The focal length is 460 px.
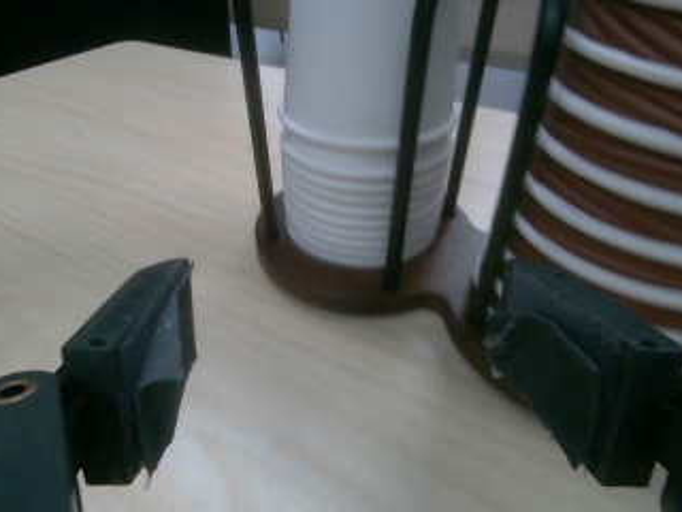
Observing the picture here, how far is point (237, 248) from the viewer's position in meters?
0.234

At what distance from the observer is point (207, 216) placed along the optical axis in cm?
25.6

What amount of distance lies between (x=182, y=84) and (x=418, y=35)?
0.340 m

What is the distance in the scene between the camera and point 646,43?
0.352 feet

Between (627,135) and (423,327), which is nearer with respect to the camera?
(627,135)

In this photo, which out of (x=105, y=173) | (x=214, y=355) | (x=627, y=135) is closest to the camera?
(x=627, y=135)

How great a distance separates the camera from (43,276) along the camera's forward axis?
0.213 meters

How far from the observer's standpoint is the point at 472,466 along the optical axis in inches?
6.00

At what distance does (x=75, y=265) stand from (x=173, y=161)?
0.361ft

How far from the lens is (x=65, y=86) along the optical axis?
1.352 feet

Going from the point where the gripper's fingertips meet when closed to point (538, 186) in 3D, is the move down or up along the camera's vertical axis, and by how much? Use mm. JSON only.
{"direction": "up", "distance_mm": 27}

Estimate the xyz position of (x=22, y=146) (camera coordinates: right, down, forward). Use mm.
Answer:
(-233, -80, 318)

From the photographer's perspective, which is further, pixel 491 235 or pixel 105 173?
pixel 105 173

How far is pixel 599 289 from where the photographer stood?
138 millimetres

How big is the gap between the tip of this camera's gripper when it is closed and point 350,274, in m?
0.092

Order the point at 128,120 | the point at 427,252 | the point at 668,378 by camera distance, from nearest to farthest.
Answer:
1. the point at 668,378
2. the point at 427,252
3. the point at 128,120

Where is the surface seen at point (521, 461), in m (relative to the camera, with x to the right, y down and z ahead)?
(0.058, 0.067, 0.155)

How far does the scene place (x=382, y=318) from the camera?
0.201 m

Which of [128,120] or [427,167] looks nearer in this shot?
[427,167]

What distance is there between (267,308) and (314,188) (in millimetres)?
56

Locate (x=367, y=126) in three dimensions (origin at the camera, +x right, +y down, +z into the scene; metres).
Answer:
(0.009, -0.047, 0.170)

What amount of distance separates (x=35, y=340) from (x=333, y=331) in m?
0.125

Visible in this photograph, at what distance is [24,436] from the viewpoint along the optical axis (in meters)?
0.043

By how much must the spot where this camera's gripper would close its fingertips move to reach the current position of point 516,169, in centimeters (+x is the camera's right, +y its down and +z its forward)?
(5.2, -3.2, 2.8)

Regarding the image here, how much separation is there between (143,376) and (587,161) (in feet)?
0.394

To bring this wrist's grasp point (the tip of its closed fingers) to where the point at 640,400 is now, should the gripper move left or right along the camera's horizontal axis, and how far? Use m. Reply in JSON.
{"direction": "right", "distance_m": 0.043}

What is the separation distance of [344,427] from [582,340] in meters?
0.103
